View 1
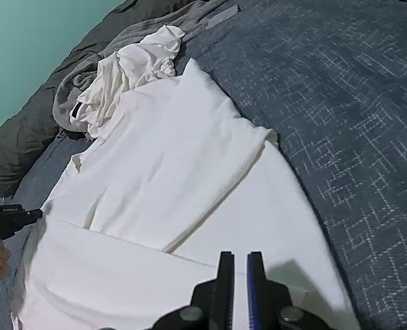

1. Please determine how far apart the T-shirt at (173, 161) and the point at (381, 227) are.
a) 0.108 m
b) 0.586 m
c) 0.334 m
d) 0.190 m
d
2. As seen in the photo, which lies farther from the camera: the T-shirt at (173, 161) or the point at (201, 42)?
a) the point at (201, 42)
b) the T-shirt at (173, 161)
a
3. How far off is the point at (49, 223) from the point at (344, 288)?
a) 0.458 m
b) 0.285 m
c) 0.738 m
a
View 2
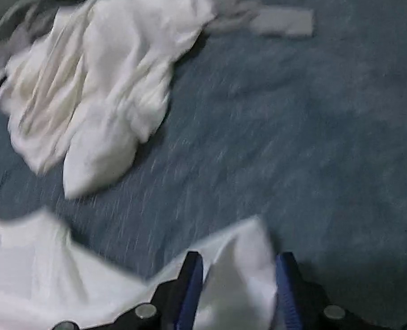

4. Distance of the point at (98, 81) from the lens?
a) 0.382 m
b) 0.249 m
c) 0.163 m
b
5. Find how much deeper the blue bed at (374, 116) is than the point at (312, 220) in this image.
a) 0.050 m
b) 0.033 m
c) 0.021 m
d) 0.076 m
b
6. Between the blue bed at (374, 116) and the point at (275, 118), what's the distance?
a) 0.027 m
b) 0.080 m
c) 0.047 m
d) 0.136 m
b
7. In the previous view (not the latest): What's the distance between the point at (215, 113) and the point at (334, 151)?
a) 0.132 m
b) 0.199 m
a
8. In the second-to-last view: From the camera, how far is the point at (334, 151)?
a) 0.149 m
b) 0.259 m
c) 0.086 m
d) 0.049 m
a
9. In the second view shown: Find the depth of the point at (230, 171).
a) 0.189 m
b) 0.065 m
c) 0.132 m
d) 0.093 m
a
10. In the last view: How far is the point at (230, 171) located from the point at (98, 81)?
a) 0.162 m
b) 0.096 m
a
